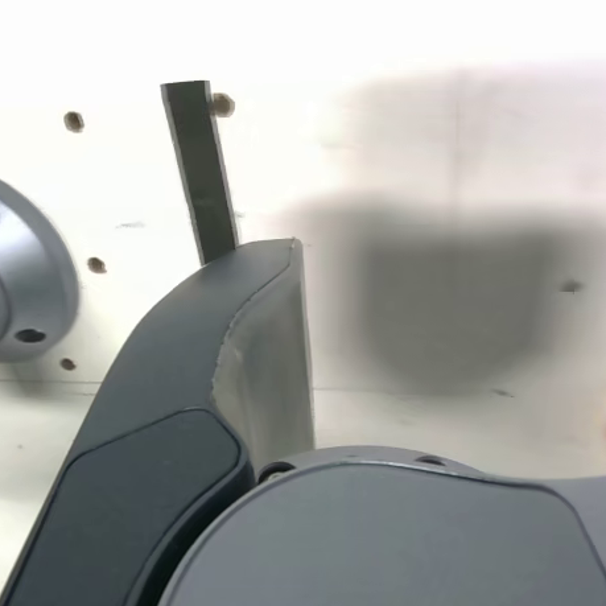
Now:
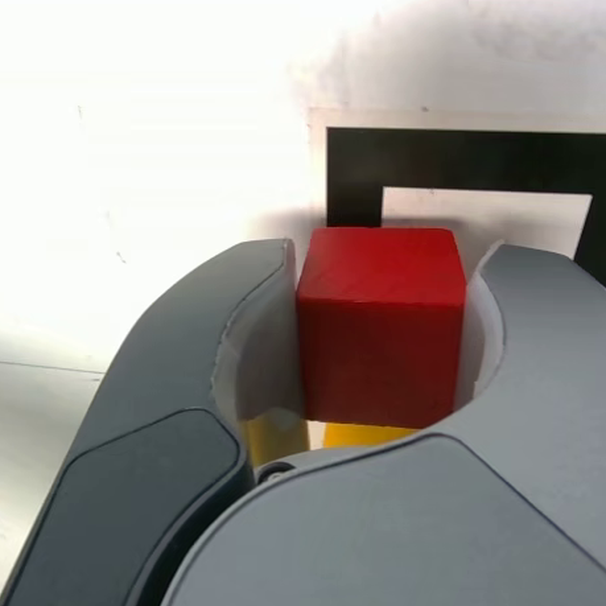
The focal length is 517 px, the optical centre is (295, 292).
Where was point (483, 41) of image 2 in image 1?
out of view
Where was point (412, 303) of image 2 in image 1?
out of view
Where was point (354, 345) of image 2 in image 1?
out of view
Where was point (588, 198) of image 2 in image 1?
out of view
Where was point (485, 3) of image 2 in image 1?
out of view
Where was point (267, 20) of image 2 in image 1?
out of view
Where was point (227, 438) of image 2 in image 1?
on the gripper
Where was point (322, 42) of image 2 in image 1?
out of view
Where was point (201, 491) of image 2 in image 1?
on the gripper
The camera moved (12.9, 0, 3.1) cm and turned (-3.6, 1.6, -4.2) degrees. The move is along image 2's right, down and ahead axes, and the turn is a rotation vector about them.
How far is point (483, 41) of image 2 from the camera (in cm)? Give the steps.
Same point in image 1: out of view, so can't triangulate
Depth: about 13.5 cm
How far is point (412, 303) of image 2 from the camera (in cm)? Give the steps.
Same point in image 1: out of view, so can't triangulate
Depth: about 11.3 cm
